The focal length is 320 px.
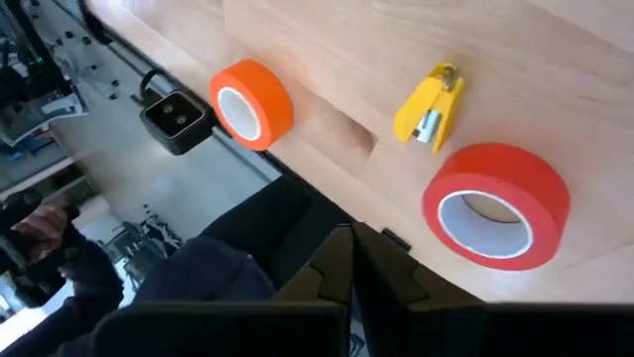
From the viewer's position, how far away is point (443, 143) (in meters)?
0.159

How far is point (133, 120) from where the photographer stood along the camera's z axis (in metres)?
2.963

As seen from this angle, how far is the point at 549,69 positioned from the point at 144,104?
0.322 meters

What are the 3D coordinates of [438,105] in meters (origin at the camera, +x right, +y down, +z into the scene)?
(0.053, -0.033, 0.140)

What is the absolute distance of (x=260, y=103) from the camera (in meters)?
0.210

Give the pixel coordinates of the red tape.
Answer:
(495,202)

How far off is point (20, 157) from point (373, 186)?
5920mm

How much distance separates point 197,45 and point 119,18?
0.407 ft

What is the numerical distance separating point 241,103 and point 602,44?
0.193 m

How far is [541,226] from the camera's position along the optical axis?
0.433ft

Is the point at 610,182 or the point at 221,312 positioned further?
the point at 610,182

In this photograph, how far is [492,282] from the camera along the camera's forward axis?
0.695ft

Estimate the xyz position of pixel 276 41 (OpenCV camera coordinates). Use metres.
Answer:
(-0.026, -0.088, 0.201)

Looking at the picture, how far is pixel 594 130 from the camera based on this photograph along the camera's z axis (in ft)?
0.399

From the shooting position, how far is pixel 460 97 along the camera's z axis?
0.146 meters

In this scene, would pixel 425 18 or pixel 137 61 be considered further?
pixel 137 61

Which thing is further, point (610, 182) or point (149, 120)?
point (149, 120)

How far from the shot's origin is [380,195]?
0.755 ft
